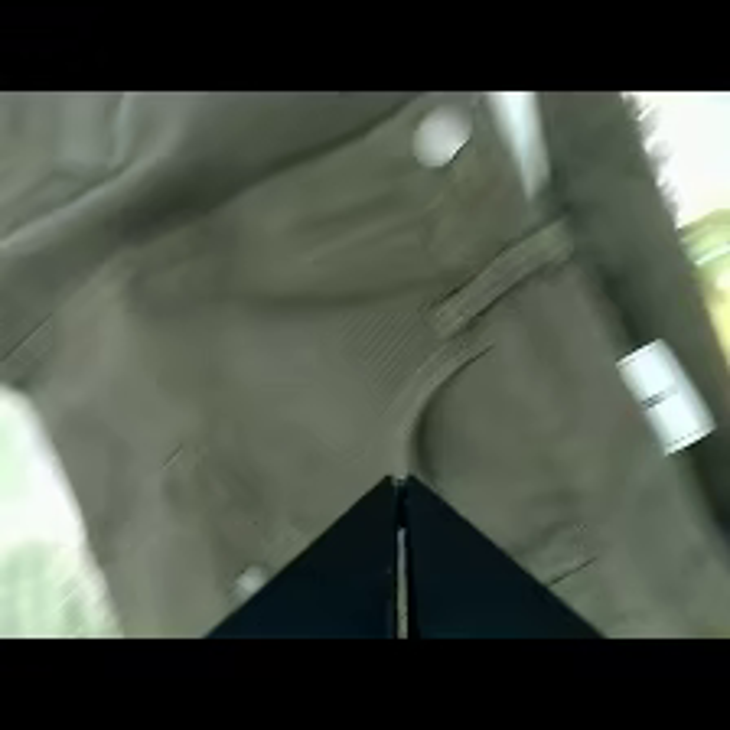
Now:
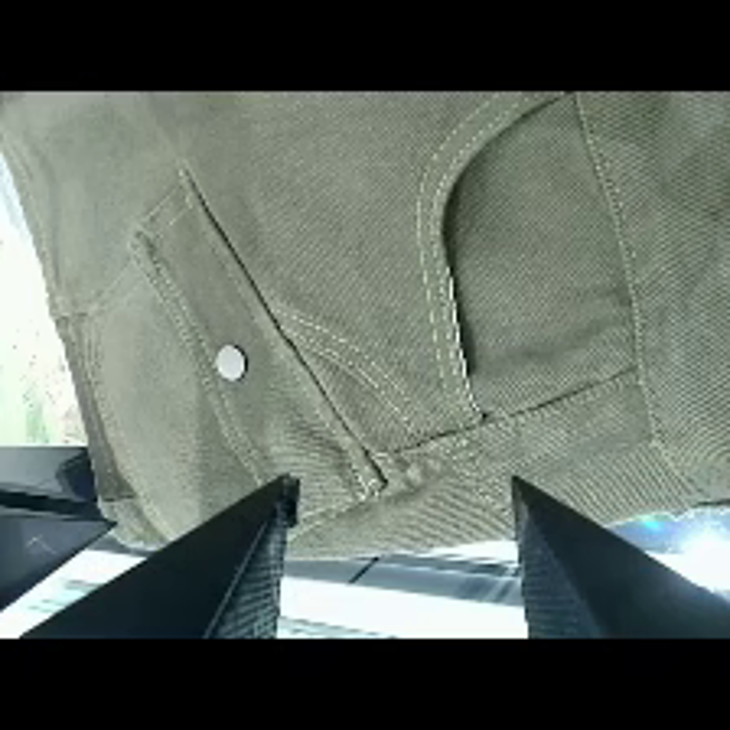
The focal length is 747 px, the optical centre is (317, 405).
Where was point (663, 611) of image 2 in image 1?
on the gripper
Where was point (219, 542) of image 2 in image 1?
on the gripper
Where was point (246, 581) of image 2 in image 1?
on the gripper
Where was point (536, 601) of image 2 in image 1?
on the gripper
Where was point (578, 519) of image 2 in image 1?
on the gripper
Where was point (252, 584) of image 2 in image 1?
on the gripper
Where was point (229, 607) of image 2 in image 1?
on the gripper
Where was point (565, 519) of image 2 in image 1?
on the gripper
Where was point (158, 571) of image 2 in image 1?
on the gripper
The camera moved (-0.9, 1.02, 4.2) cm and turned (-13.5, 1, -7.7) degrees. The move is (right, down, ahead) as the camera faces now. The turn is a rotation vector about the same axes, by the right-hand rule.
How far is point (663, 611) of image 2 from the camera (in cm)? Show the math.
Match in image 1: it moves with the camera, so can't triangulate
Depth by eye ≈ 10.5 cm
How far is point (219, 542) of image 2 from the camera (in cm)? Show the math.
Match in image 1: it moves with the camera, so can't triangulate
Depth by eye ≈ 12.9 cm
